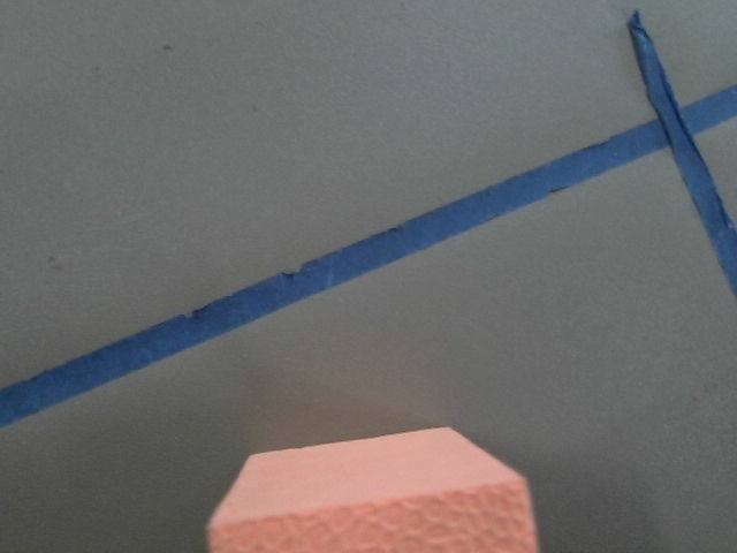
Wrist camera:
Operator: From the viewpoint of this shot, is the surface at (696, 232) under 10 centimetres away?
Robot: No.
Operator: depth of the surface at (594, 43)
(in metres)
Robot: 0.179
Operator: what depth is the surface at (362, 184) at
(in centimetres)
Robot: 16.7
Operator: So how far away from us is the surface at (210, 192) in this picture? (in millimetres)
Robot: 163
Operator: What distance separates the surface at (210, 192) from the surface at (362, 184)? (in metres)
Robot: 0.046
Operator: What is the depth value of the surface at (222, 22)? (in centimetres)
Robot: 16.7
